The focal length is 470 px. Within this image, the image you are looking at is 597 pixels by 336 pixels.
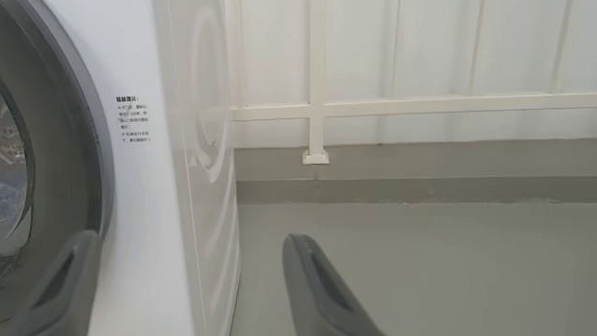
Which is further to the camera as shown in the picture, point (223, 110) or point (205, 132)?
point (223, 110)

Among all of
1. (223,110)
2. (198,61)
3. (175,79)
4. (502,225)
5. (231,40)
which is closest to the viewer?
(175,79)

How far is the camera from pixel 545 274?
1055 millimetres

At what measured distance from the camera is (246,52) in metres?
1.472

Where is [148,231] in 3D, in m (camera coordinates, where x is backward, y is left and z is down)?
(-0.476, 0.159, 0.067)

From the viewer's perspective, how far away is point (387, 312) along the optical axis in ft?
3.028

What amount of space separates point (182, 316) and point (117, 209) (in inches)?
6.01

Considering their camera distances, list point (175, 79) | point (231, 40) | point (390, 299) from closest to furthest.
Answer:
point (175, 79)
point (390, 299)
point (231, 40)

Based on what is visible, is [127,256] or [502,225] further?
[502,225]

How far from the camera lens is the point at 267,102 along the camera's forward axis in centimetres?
151.7

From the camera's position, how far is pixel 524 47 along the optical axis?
4.795ft

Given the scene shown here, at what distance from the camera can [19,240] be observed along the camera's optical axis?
0.477 metres

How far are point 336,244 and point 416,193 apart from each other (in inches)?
12.55

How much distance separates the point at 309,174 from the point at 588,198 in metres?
0.687

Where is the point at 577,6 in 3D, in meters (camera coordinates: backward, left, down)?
(-1.321, -0.650, -0.382)

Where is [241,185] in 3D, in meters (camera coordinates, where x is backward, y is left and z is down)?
(-1.341, 0.165, 0.047)

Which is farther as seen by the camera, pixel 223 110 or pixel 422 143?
pixel 422 143

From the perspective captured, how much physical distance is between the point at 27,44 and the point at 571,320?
3.184ft

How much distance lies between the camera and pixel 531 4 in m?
1.422

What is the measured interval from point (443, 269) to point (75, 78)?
892 mm

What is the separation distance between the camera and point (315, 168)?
4.626 feet

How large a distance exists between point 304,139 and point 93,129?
116.7cm

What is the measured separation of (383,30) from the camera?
4.771ft
